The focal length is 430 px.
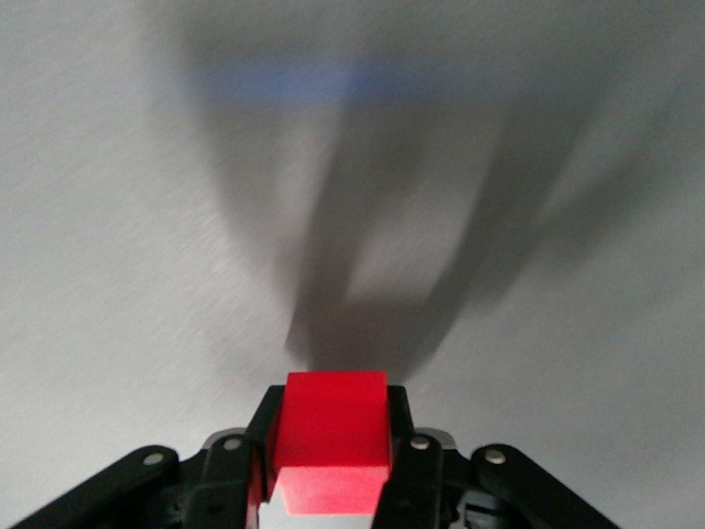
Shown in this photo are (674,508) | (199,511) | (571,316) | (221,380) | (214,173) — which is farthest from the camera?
(674,508)

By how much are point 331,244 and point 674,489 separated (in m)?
0.22

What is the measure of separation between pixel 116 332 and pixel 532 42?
5.87 inches

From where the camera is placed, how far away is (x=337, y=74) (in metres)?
0.10

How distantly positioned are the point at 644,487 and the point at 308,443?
0.621 ft

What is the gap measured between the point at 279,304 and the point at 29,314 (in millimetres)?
84

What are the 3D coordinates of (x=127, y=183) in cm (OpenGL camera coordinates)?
(-6.0, 2.2, -11.1)

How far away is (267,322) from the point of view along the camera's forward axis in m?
0.14

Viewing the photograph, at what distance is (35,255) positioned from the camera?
125 millimetres

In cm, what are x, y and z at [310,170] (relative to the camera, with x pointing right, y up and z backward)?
(-1.1, 2.4, -10.8)

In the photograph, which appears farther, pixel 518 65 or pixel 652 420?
pixel 652 420

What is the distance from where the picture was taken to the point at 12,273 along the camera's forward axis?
129 mm

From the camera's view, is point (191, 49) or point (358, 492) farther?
point (358, 492)

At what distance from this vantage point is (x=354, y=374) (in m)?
0.14

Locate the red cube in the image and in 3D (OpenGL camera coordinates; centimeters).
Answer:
[331, 439], at (-0.7, -5.0, -12.3)

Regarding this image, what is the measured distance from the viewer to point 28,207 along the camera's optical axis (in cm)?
11.5

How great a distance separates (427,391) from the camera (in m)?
0.16

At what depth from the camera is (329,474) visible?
0.12 metres
